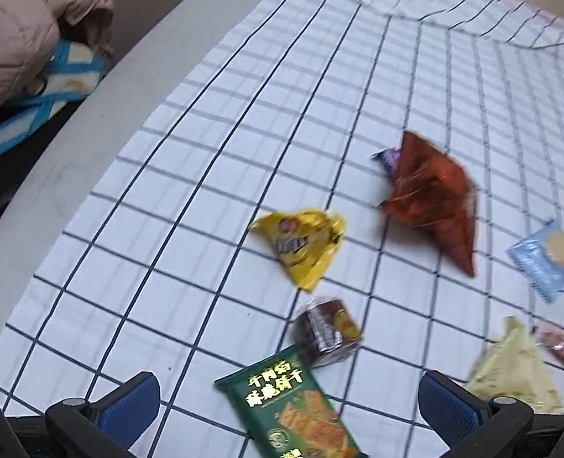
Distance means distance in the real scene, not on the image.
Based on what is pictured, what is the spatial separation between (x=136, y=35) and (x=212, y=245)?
110.7cm

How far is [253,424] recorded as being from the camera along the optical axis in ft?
0.680

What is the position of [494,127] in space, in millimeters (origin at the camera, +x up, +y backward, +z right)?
(126, -435, 248)

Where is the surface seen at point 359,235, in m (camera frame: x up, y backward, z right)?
(-0.004, -0.306, 0.057)

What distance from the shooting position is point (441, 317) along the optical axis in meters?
0.277

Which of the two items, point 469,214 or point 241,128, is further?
point 241,128

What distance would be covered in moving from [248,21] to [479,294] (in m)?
0.404

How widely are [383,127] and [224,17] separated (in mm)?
251

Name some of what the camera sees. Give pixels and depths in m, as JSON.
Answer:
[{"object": "yellow pack", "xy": [303, 243], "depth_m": 0.260}, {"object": "red-brown foil bag", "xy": [433, 196], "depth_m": 0.279}, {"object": "dark brown wrapped sweet", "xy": [327, 331], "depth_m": 0.230}, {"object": "light blue biscuit pack", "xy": [547, 256], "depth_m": 0.318}, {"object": "cream pack", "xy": [512, 370], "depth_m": 0.223}, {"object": "green cracker pack", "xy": [294, 419], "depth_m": 0.210}]

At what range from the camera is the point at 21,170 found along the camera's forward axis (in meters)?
0.665

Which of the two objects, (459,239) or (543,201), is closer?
(459,239)

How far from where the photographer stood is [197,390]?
222 millimetres

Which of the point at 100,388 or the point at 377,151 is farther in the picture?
the point at 377,151

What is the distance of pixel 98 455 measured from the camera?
0.216 feet

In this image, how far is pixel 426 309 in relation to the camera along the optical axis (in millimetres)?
279

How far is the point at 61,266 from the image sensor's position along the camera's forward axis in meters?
0.251

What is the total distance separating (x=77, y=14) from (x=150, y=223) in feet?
2.495

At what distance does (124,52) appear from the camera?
116.5 cm
